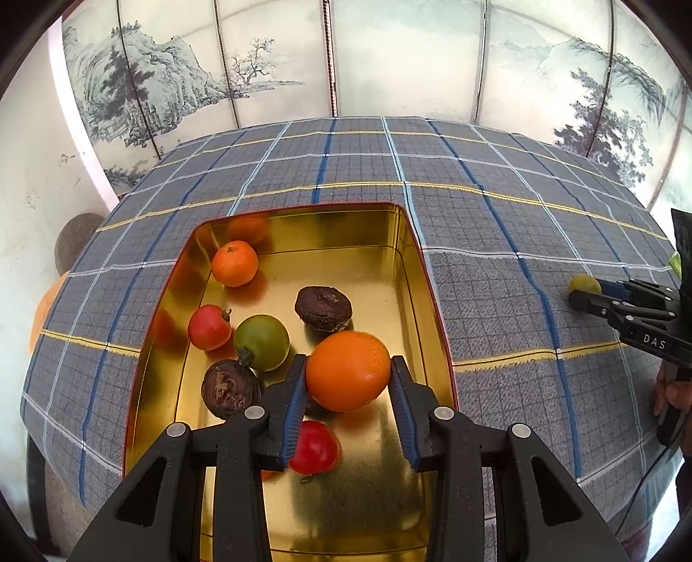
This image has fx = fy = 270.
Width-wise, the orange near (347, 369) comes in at 3.4 cm.
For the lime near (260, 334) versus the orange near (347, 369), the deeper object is the lime.
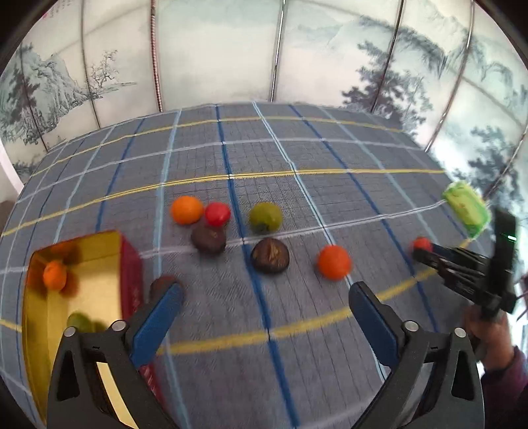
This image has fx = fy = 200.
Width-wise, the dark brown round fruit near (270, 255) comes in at 3.9 cm.
